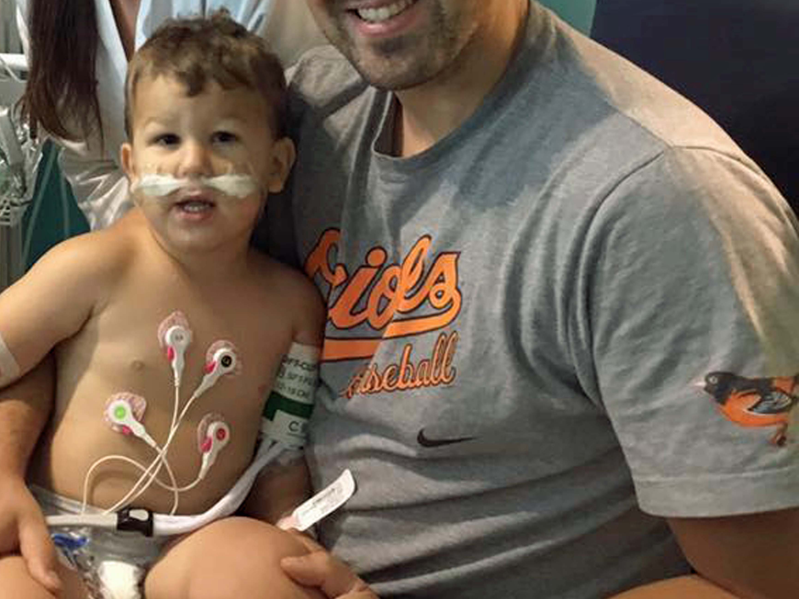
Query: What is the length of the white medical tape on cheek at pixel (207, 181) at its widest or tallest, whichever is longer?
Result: roughly 11 centimetres
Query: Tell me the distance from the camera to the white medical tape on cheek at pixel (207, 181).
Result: roughly 145 centimetres
